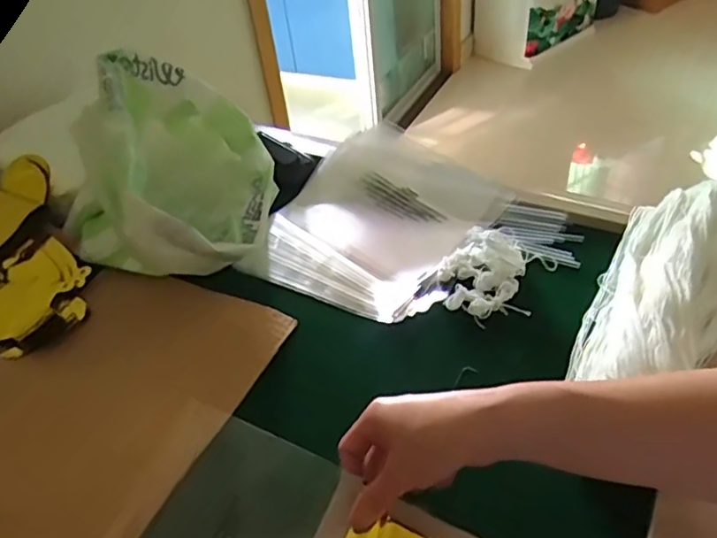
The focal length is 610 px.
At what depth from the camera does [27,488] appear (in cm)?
45.0

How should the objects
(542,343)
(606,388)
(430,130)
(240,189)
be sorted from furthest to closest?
1. (430,130)
2. (240,189)
3. (542,343)
4. (606,388)

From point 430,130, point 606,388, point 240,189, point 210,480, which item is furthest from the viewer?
point 430,130

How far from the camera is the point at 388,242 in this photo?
2.094ft

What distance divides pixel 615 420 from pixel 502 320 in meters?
0.212

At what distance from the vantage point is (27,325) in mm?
580

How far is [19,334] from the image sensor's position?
22.63 inches

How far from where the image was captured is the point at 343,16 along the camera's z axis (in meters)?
2.468

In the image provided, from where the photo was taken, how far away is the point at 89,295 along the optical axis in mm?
609

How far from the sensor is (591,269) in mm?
573

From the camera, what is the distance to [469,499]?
0.440 metres

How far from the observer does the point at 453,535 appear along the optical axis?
1.289ft

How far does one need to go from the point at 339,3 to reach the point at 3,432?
2336 millimetres

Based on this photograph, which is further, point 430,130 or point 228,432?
point 430,130

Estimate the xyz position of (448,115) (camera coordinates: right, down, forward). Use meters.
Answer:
(0.370, -0.628, 2.492)

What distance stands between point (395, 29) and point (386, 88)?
21.9 centimetres

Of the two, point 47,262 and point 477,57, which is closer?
point 47,262

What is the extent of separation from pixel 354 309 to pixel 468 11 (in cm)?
247.7

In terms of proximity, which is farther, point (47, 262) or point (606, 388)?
point (47, 262)

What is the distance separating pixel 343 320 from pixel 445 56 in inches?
92.62

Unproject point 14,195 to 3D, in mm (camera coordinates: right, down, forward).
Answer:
(-410, -88, 726)

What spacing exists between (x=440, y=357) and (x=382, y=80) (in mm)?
2019

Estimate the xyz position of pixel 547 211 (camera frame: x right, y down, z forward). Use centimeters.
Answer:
(19.7, -6.0, 63.3)
